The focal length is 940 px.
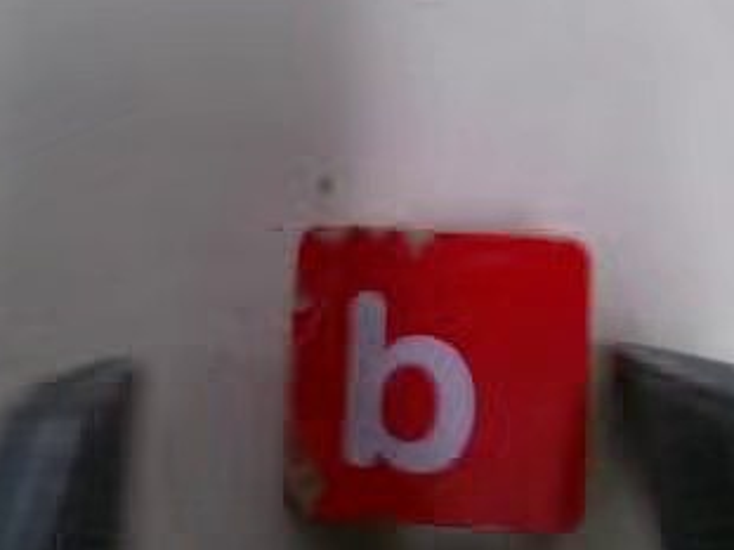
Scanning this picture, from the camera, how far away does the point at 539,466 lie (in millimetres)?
99

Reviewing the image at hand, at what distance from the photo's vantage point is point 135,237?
11.5cm

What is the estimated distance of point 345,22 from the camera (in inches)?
4.91

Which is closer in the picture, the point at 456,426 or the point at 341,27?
the point at 456,426

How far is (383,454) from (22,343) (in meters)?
0.047

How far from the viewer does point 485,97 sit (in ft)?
0.403

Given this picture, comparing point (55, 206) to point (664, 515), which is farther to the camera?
point (55, 206)

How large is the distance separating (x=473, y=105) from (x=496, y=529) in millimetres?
54

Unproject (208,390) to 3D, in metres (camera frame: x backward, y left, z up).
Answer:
(-0.110, 0.019, -0.014)

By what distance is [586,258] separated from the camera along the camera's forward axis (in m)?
0.102

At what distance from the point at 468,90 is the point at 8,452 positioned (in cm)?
7.6

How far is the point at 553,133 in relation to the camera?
12.2 cm

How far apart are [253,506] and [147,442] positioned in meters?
0.015

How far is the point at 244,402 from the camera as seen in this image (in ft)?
0.359

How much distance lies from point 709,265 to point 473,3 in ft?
0.148

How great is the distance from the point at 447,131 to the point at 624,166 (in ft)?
0.073

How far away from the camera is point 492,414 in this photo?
99mm

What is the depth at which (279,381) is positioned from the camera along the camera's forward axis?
11.0 centimetres

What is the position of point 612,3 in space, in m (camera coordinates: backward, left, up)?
(-0.127, -0.032, 0.035)

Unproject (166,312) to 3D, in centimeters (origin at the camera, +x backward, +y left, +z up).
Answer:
(-11.2, 2.5, -0.5)
